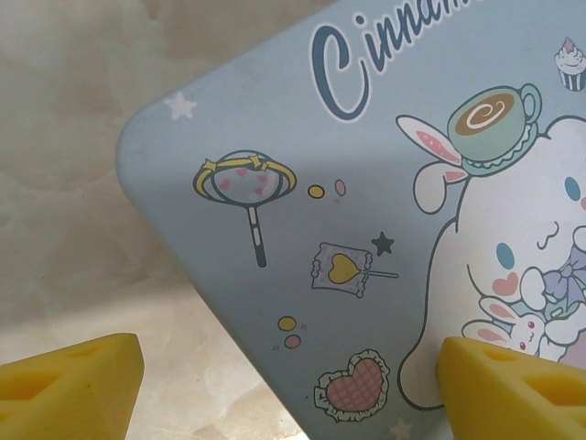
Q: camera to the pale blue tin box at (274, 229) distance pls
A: It's 8.2 cm away.
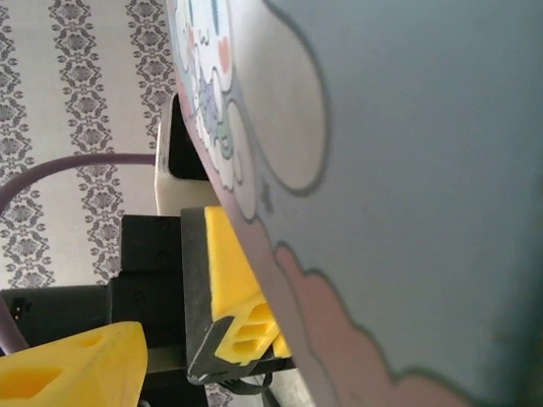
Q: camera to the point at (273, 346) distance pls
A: It's 13.9 cm away.
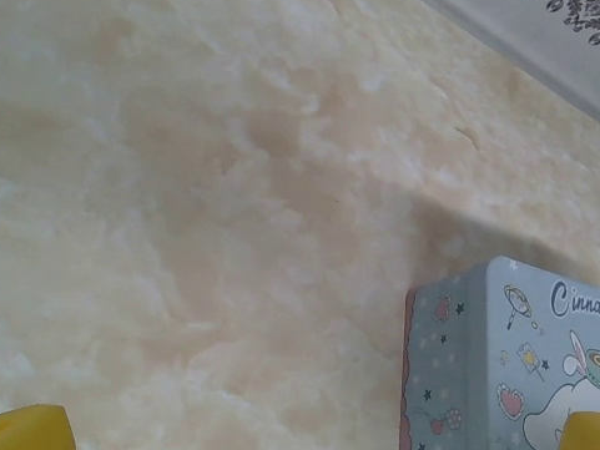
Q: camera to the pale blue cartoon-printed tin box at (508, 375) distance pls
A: It's 24.3 cm away.
